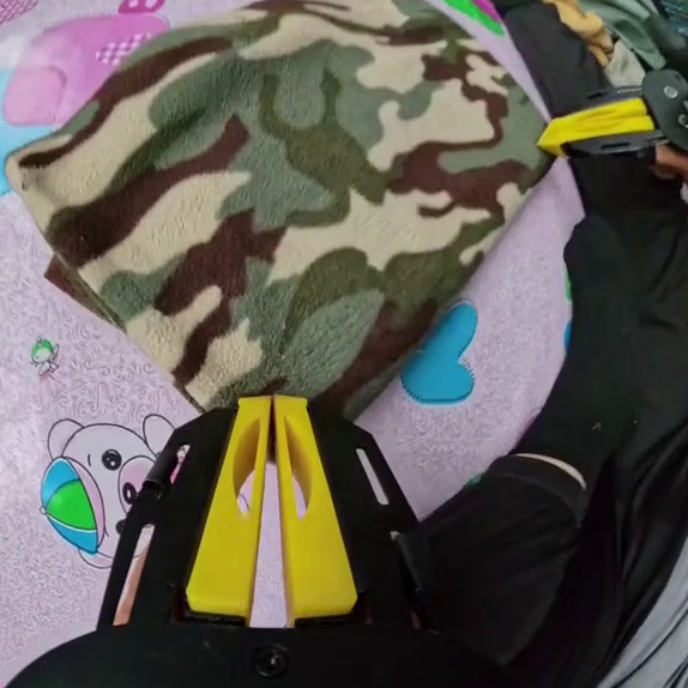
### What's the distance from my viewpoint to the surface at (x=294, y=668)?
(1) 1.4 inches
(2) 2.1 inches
1

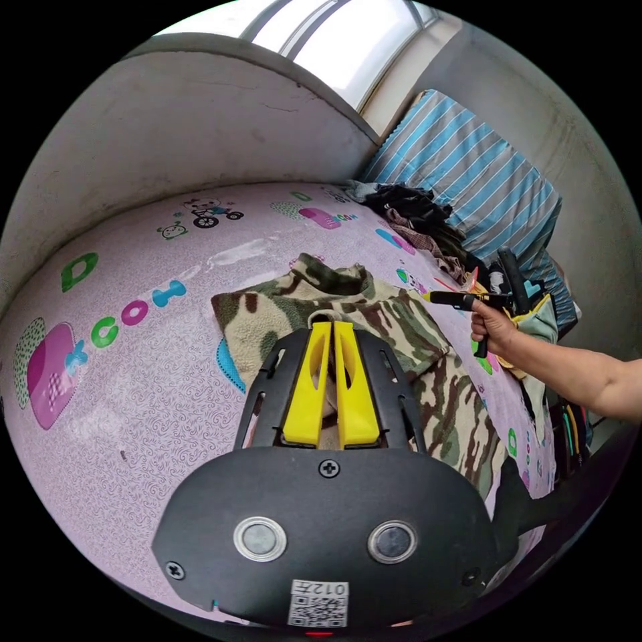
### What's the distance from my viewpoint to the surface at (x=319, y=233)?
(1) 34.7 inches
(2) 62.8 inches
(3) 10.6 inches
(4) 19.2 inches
4

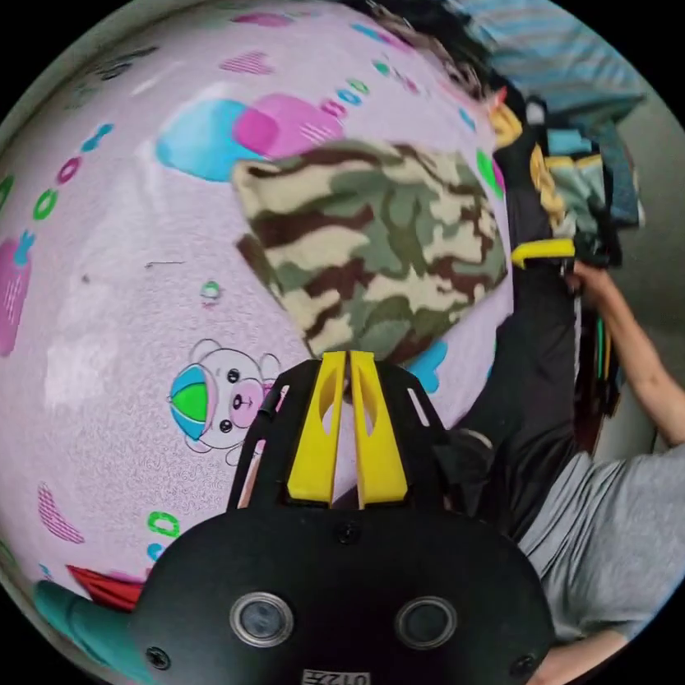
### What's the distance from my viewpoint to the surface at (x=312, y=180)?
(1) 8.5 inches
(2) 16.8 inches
1

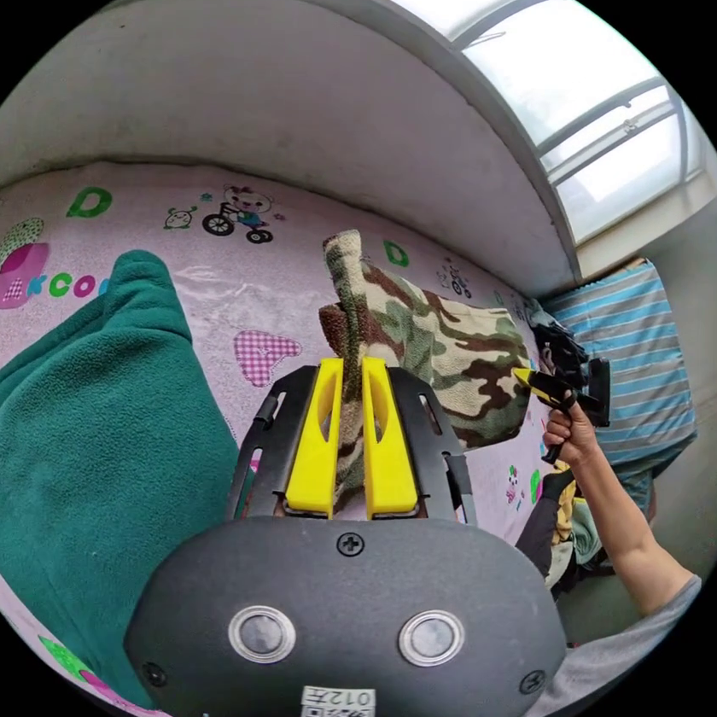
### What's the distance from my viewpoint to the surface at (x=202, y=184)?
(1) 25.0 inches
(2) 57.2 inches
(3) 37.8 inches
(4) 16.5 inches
4

